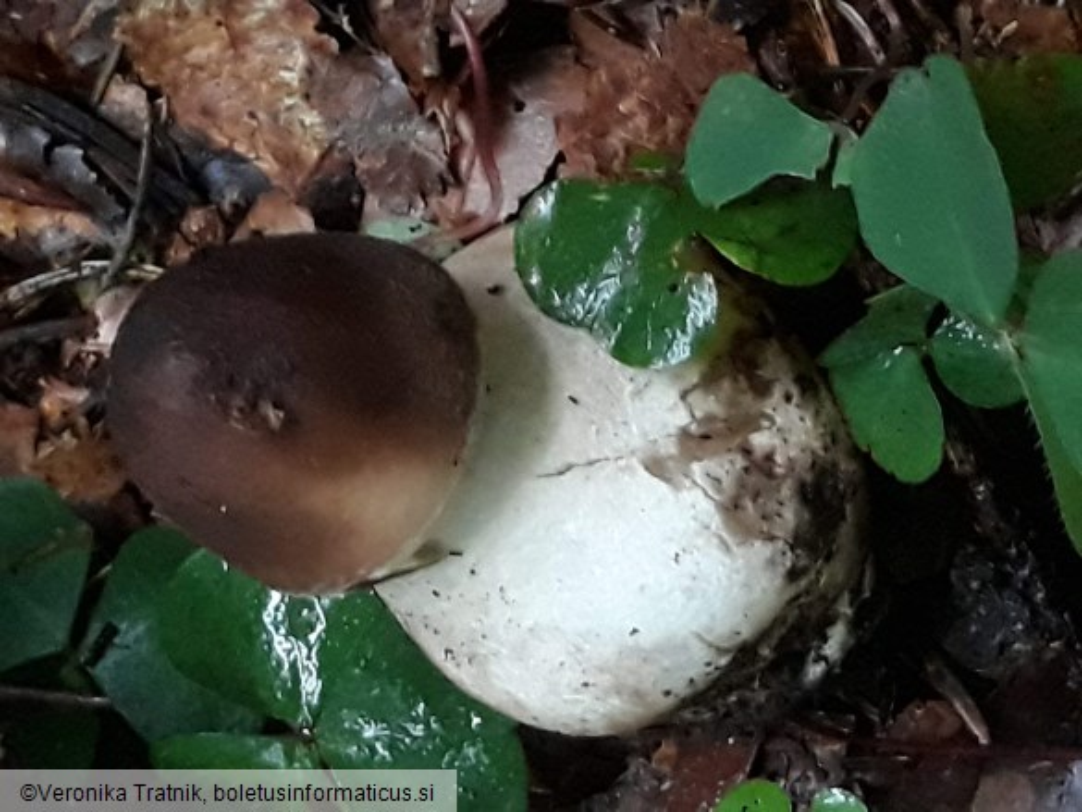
1. I'm curious how wide the brown mushroom cap is.
A. 0.8 inches B. 1.3 inches C. 0.5 inches D. 2.1 inches
B
2. What's the actual width across the brown dead leaf @ <646, 93>?
0.7 inches
3. What gripper opening do I need for the mushroom @ <631, 520>?
A. 3.1 inches B. 4.9 inches C. 1.3 inches D. 2.0 inches
D
4. Tell me the actual length of the thin stick @ <479, 132>.
1.1 inches
5. Distance of the twig @ <135, 204> from the lens?
A. 11.2 inches B. 5.7 inches
A
